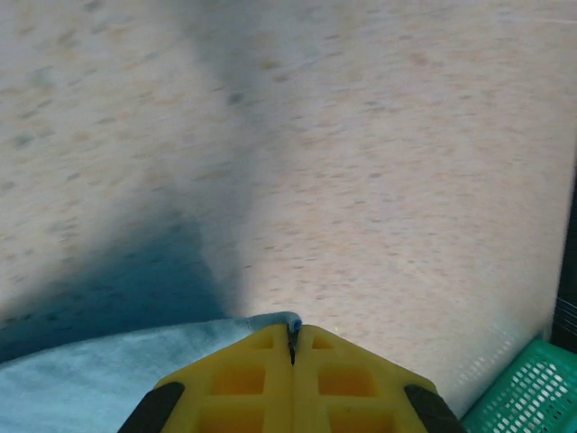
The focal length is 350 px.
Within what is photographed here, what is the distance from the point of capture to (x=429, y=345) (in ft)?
1.169

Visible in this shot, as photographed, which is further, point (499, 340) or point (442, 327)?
point (499, 340)

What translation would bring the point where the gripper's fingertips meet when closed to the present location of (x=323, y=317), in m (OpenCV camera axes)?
(0.022, 0.033, 0.139)

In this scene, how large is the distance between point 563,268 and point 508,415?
0.250 metres

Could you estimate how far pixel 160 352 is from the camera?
0.154m

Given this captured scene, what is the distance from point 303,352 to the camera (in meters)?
0.074

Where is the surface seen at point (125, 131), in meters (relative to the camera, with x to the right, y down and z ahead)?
(-0.055, -0.029, 0.119)

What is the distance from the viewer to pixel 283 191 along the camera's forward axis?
167mm

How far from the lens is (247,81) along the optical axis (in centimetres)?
13.3

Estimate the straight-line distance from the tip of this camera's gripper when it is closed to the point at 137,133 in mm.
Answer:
87

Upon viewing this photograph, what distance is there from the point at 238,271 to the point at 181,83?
9.1 centimetres

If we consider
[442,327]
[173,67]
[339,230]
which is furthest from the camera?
[442,327]

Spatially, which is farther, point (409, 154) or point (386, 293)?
point (386, 293)

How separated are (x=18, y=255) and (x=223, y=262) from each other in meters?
0.078

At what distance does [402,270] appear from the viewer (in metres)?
0.259

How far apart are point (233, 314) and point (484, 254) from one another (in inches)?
10.08

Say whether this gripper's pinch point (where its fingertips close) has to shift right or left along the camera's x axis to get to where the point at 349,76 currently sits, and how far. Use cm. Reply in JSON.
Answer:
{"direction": "right", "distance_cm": 2.6}

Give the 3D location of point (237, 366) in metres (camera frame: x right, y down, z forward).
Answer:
(-0.010, 0.030, 0.070)

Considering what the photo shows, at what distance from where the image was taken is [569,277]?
1.742 ft

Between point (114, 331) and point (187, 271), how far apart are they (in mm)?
41

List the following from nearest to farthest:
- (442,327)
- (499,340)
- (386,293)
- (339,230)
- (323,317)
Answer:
(339,230), (323,317), (386,293), (442,327), (499,340)

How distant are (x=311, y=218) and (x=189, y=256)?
6.5cm

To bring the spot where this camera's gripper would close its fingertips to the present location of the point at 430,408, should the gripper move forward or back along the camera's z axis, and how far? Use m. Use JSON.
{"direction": "back", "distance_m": 0.038}

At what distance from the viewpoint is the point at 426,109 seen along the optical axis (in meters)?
0.194

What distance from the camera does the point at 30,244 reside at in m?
0.119

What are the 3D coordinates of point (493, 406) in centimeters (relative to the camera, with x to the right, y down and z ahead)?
(33.9, 31.4, 57.3)

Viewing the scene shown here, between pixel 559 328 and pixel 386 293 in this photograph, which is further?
pixel 559 328
